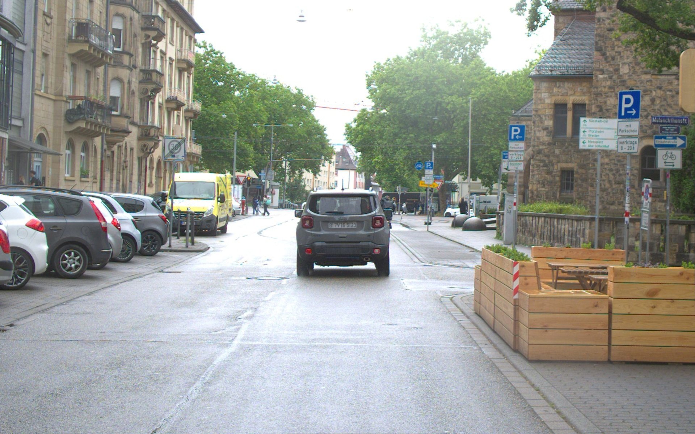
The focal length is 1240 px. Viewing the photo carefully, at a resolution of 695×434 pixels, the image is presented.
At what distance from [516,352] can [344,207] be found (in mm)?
10706

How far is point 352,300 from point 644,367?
7470 millimetres

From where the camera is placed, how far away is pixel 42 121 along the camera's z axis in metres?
54.3

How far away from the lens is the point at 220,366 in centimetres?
1146

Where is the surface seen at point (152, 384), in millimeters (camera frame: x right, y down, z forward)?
(-1616, 1435, 10395)

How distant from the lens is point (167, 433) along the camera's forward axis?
8.26 m

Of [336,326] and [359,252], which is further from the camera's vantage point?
[359,252]

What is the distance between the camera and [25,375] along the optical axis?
10741 mm

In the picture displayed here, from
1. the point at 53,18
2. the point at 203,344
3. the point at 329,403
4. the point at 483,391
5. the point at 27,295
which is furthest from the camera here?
the point at 53,18

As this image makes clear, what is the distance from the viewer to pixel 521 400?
31.6ft

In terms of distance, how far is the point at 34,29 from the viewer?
53.9 metres

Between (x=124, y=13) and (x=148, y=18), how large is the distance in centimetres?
904

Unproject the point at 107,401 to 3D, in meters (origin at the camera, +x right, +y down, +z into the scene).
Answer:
(-1.78, 1.41, 9.29)

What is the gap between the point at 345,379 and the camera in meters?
10.8

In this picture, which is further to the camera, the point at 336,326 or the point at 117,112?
the point at 117,112

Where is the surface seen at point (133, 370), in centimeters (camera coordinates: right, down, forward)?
(-191, 142, 1116)

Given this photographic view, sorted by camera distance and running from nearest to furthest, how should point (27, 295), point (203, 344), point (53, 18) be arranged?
point (203, 344) < point (27, 295) < point (53, 18)

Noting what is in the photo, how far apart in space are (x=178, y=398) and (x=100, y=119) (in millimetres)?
51475

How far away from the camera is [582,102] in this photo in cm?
5228

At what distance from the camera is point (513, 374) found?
11.1 metres

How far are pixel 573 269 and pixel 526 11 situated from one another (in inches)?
760

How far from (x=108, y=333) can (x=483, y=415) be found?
616 cm

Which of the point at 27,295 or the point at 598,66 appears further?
the point at 598,66
